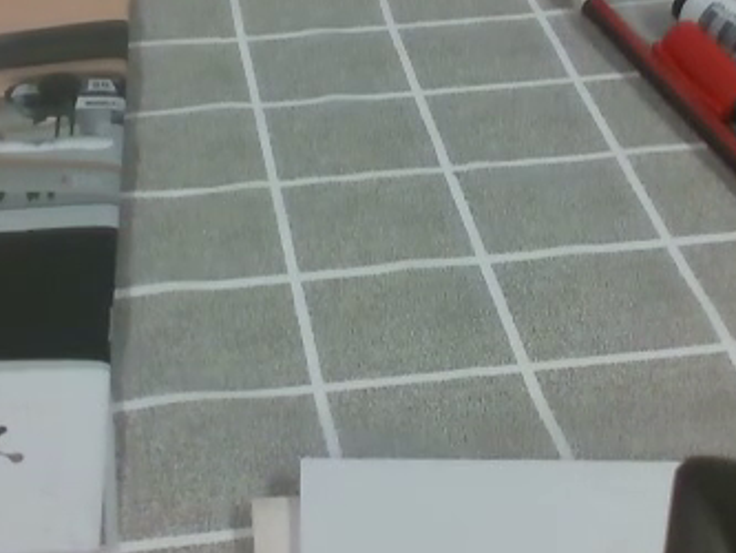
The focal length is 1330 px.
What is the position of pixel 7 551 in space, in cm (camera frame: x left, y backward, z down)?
(7.2, -26.4, 5.5)

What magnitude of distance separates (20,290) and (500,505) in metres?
0.127

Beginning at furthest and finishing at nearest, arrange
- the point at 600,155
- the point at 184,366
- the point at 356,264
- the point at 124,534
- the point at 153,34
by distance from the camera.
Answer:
1. the point at 153,34
2. the point at 600,155
3. the point at 356,264
4. the point at 184,366
5. the point at 124,534

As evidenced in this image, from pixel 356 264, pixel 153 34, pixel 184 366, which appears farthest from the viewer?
pixel 153 34

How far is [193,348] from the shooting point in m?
0.312

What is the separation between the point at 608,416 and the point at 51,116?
179 millimetres

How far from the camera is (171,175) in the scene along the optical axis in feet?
1.192

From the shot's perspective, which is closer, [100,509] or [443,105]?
[100,509]

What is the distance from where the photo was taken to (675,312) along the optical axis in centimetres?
32.7

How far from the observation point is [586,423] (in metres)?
0.298

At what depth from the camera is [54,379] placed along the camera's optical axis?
0.977 feet

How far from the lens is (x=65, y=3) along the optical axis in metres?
0.425

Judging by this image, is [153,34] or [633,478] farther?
[153,34]

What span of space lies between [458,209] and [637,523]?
0.111 metres

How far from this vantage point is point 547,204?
1.176 ft

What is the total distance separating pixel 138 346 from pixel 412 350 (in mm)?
64

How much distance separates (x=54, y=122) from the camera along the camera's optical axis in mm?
374

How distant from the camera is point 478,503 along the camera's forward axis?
0.901 ft

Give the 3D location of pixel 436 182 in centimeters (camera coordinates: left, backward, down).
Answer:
(-1.8, -36.5, -2.5)

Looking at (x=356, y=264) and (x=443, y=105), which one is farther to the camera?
(x=443, y=105)

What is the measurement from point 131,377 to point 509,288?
0.095m

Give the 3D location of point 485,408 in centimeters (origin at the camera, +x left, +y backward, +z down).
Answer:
(-2.6, -30.1, 2.9)

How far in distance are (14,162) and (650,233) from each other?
6.69 inches
